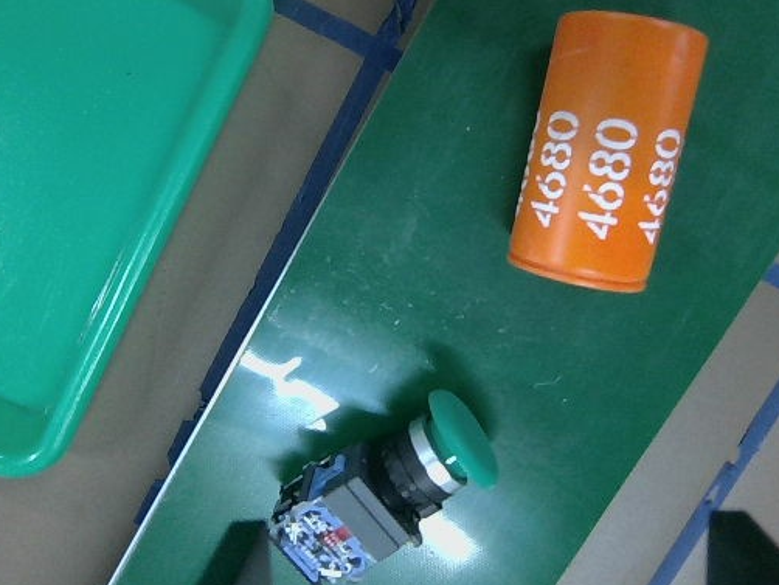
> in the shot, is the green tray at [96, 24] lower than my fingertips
No.
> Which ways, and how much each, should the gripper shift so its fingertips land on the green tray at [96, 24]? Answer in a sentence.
Shift 0.153 metres to the left, 0.146 metres up and 0.162 metres forward.
